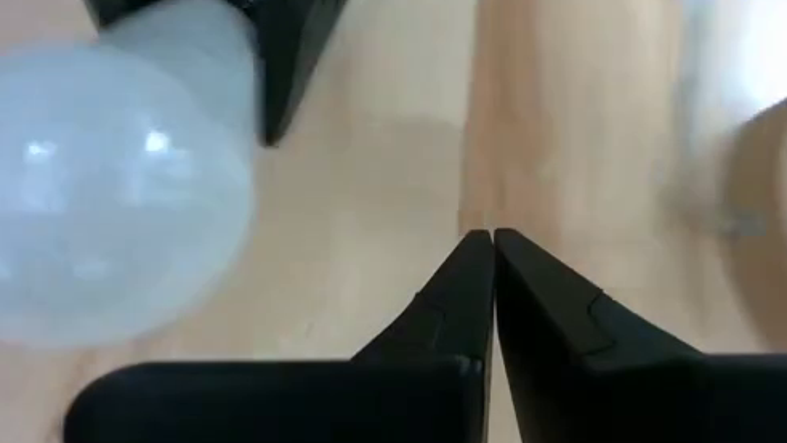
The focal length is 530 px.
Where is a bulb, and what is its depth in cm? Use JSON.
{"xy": [100, 130], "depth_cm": 8.5}
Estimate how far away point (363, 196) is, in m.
0.18
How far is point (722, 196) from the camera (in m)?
0.20
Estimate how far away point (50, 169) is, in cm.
8.1
